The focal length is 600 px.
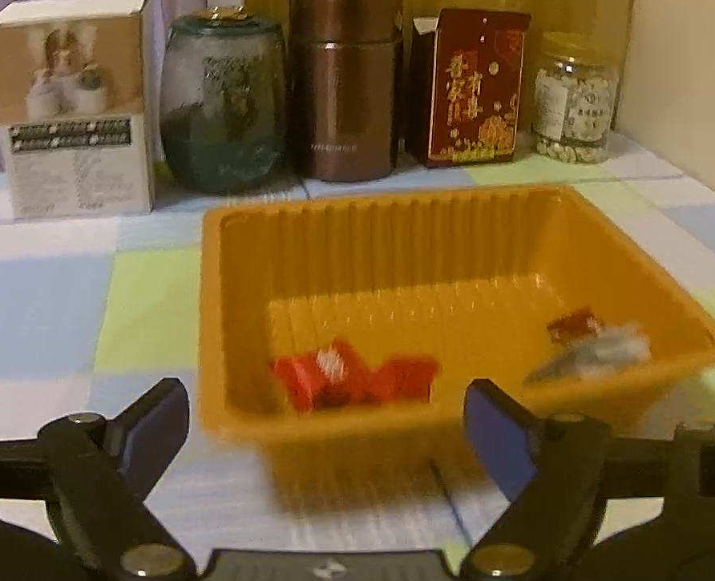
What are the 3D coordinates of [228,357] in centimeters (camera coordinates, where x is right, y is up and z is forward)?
(-6.0, -3.2, 27.7)

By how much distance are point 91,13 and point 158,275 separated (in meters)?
0.219

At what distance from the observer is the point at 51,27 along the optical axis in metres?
0.398

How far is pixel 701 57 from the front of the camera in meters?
0.588

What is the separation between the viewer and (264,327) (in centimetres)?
38.6

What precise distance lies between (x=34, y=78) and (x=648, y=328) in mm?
489

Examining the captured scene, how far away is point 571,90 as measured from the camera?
1.998 feet

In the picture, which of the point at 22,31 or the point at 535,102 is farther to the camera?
the point at 535,102

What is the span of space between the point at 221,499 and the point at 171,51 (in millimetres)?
392

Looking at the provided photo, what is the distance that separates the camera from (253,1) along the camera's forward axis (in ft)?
1.819

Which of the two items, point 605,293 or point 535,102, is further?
point 535,102

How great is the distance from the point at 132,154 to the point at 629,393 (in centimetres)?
42.0

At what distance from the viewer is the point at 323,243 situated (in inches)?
15.94

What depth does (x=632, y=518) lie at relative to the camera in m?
0.256

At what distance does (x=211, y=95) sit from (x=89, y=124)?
110 mm

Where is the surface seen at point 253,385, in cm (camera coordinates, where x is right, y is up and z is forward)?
(-5.3, -4.9, 30.6)

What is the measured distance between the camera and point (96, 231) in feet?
1.560

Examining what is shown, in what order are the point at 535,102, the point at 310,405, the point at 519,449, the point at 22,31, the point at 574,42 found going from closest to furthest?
the point at 519,449
the point at 310,405
the point at 22,31
the point at 574,42
the point at 535,102

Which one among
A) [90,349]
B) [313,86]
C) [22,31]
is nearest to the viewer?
[90,349]

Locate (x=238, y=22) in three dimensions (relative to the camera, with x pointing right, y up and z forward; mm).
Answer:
(-105, 238, 487)

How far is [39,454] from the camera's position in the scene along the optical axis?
84 mm

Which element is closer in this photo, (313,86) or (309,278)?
(309,278)

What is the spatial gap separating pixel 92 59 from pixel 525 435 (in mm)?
453
